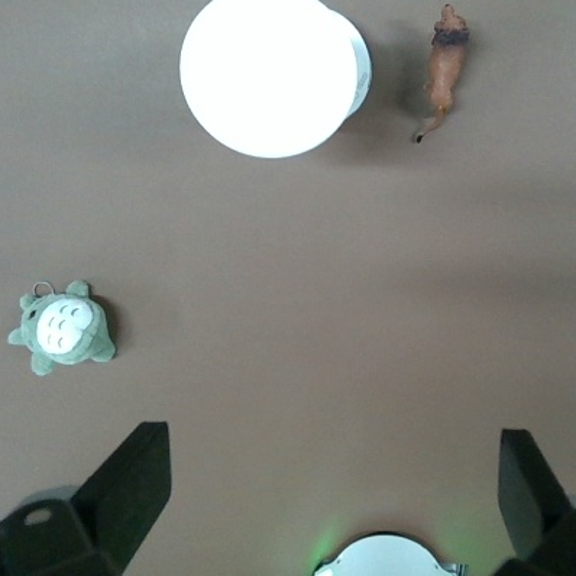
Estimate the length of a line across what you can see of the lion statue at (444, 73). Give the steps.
Actual span ≈ 12.2 cm
Edge pixels: (436, 128), (455, 10)
Apparent span = √((455 − 436)² + (128 − 10)²) = 120 px
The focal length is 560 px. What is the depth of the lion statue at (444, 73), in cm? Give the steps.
Depth = focal length × actual span / apparent span = 560 × 12.2 / 120 = 56.9 cm
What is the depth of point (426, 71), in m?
0.582
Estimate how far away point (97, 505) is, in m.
0.114
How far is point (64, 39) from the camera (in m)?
0.583
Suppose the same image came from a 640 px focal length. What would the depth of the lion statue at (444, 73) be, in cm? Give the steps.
Depth = focal length × actual span / apparent span = 640 × 12.2 / 120 = 65.1 cm
